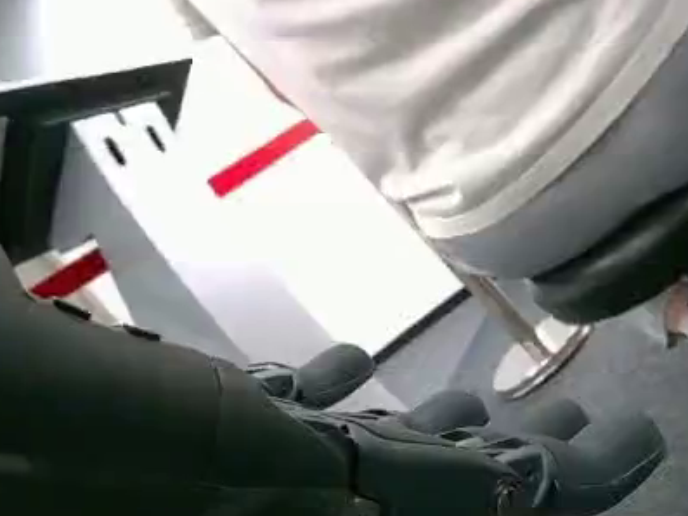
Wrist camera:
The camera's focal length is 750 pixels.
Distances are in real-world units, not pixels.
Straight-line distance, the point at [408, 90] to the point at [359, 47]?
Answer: 5.8 cm
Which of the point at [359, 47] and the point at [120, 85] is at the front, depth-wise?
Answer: The point at [359, 47]
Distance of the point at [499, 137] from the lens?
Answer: 63.7 cm
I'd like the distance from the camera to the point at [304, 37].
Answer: 68.6 cm
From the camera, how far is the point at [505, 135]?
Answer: 63.3 cm
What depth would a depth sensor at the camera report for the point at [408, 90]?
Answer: 65.6 cm
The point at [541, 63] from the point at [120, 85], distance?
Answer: 105.0 cm
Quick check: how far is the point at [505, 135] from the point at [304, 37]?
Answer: 20.6 cm
